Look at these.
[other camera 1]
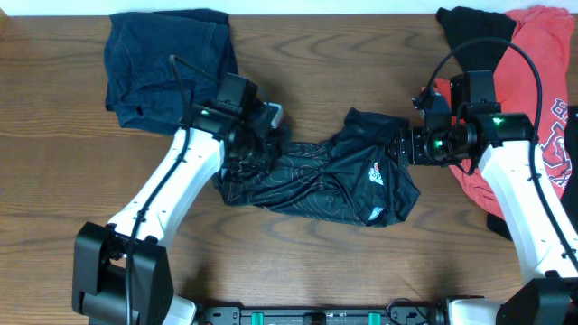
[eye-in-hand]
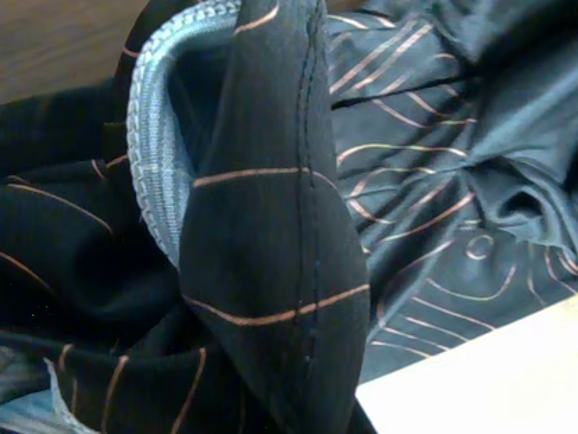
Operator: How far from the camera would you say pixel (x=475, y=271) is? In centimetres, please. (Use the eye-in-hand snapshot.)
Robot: 24 cm
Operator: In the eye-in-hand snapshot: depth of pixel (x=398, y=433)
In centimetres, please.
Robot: 24 cm
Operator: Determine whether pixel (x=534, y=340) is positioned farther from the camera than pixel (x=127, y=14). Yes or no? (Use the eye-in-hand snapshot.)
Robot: yes
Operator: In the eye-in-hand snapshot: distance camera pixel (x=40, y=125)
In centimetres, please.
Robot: 17 cm
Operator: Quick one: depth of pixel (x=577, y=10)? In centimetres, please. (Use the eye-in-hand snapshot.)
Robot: 23 cm
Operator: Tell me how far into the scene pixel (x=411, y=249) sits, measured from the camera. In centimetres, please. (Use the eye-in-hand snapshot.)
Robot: 22 cm
